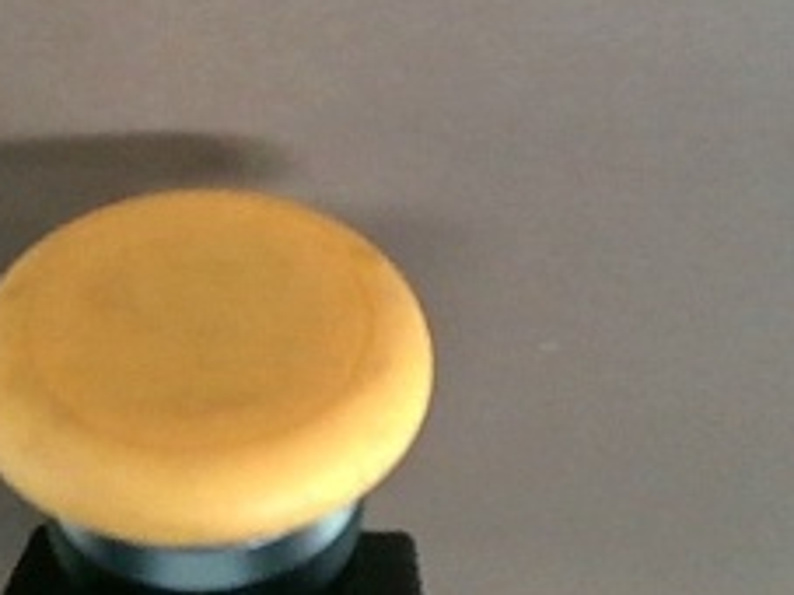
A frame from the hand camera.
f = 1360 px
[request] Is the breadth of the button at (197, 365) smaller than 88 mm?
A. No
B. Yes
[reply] B.
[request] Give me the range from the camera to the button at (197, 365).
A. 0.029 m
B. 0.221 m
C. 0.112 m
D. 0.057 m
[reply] C.
